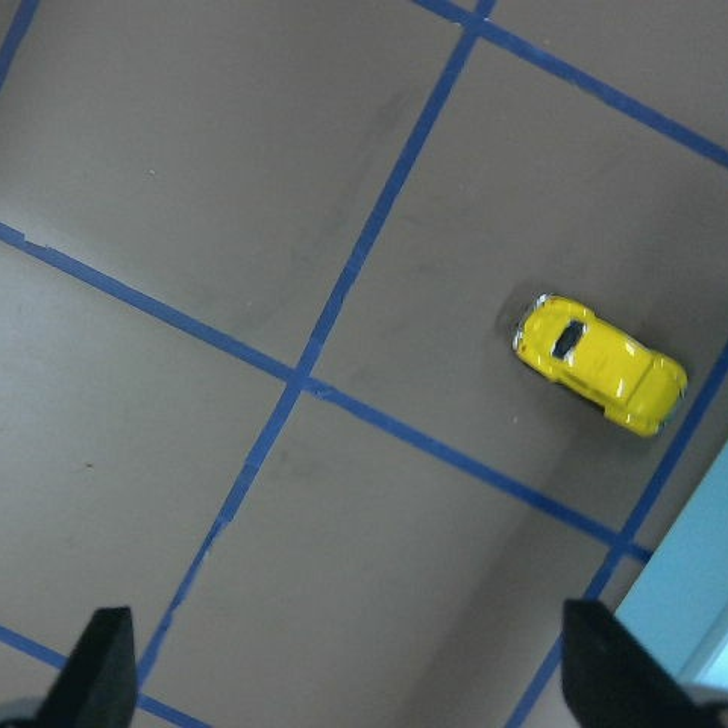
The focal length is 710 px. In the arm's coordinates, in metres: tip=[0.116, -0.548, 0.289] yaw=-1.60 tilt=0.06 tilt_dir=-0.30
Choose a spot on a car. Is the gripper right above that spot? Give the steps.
Car: at (577, 349)
Spot straight below the gripper: (304, 430)
Offset right in the picture: about 0.160 m
Offset up in the picture: about 0.051 m
Picture right, in the arm's axes = (cos(yaw), sin(yaw)) = (cos(-1.60), sin(-1.60)) = (-0.029, -1.000)
Picture up, in the arm's axes = (-sin(yaw), cos(yaw)) = (1.000, -0.029)
Move = offset right * picture right + offset up * picture up = 0.160 * (-0.029, -1.000) + 0.051 * (1.000, -0.029) = (0.046, -0.161) m
Target = tip + move = (0.116, -0.548) + (0.046, -0.161) = (0.162, -0.709) m
Length of the move = sqrt(0.046^2 + (-0.161)^2) = 0.167 m
Lined up (within 0.02 m)? 0.167 >= 0.02, so no
